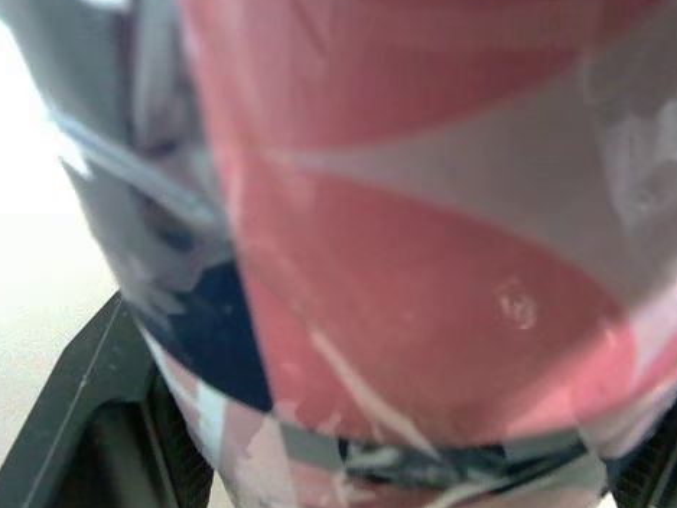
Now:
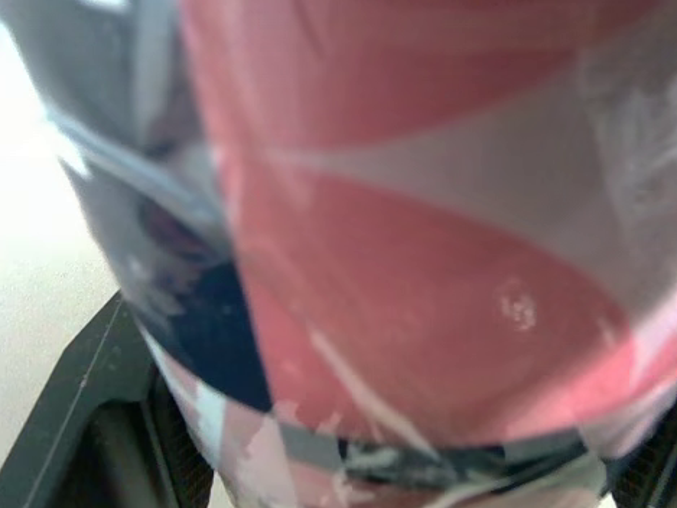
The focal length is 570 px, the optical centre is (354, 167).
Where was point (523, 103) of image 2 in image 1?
moved
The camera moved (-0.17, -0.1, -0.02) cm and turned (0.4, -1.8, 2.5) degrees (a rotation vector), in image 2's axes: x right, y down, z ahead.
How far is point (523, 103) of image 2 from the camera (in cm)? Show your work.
Match in image 1: it moved, so can't triangulate
Depth by eye: about 4.4 cm
